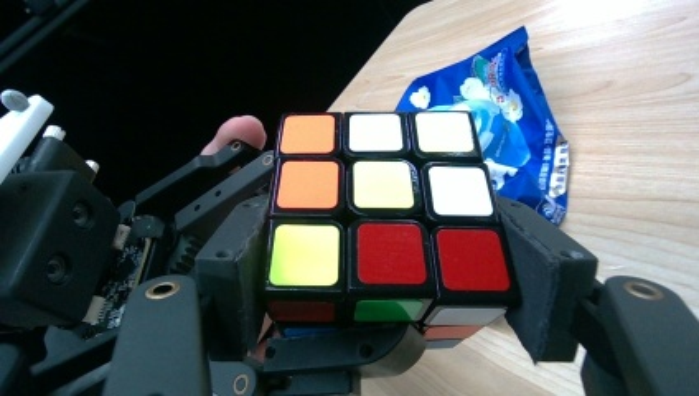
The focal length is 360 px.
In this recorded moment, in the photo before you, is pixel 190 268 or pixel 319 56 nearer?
pixel 190 268

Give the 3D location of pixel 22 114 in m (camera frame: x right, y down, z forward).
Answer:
(-0.091, -0.023, 0.100)

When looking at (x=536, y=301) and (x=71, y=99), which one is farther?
(x=71, y=99)

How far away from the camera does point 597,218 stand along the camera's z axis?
0.202m

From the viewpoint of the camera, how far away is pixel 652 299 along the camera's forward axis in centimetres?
6.0

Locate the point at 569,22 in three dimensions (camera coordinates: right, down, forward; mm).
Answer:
(206, -163, 331)

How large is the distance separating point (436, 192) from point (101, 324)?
0.113 metres

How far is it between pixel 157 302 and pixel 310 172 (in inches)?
1.85

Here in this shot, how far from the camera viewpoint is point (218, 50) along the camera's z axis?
1.025 m

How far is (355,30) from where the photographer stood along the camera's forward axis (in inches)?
50.51

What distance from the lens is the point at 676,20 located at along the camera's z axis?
256mm

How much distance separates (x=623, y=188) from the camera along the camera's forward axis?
8.02 inches

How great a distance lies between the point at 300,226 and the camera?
3.32 inches

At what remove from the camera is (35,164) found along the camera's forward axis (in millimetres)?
110

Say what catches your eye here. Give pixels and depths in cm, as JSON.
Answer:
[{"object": "cube", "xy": [383, 205], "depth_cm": 8.8}, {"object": "packet", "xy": [503, 116], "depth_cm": 26.2}]

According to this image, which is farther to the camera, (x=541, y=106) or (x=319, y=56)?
(x=319, y=56)

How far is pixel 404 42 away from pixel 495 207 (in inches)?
20.33

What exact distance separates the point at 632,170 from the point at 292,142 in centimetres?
21.0
